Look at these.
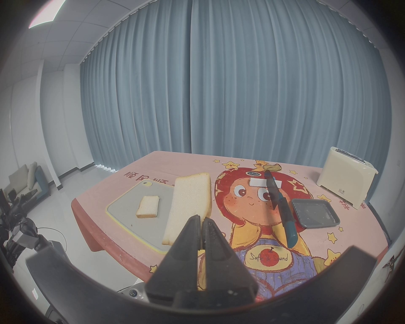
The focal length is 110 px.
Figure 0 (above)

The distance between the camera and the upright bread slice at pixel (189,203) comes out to 4.0 inches.
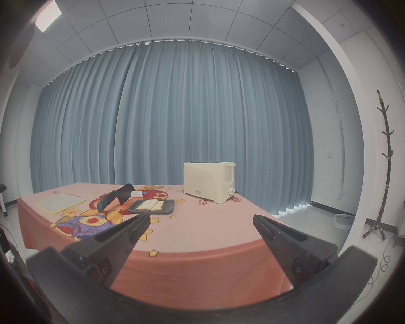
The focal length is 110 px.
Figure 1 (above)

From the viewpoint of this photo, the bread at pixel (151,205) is 13.6 inches away.
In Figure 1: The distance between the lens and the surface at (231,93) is 48.7 inches.
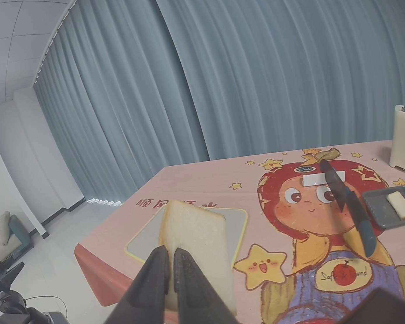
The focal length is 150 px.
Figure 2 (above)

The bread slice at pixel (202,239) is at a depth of 3.8 inches.
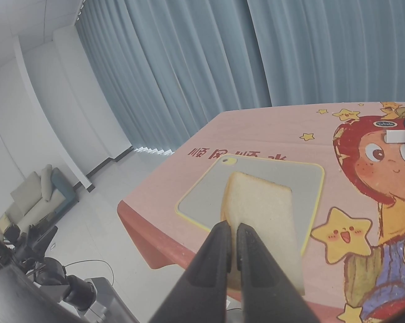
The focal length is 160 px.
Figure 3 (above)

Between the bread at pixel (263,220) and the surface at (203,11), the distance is 52.5 inches.
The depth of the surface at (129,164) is 113.6 inches.
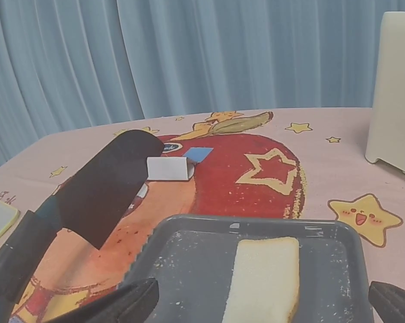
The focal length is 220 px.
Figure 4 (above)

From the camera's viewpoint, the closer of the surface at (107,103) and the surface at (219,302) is the surface at (219,302).
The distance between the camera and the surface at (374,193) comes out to 6.3 inches.
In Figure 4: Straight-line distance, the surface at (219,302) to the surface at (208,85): 38.2 inches.
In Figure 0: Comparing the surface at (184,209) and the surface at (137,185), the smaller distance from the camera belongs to the surface at (184,209).
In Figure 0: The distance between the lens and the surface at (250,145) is 39.2 inches.
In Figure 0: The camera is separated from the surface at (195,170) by 18.5 inches.
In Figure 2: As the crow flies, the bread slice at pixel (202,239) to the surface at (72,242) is 98.0 inches.
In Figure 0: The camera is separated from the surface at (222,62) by 30.9 inches.
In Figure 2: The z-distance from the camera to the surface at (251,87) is 36.8 inches.
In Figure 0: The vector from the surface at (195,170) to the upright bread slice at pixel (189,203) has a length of 14.6 inches.
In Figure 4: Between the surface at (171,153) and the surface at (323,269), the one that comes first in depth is the surface at (323,269).
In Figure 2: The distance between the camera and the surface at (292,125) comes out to 37.2 inches.
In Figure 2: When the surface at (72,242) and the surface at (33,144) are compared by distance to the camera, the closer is the surface at (72,242).
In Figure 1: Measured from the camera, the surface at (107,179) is 41.8 inches away.
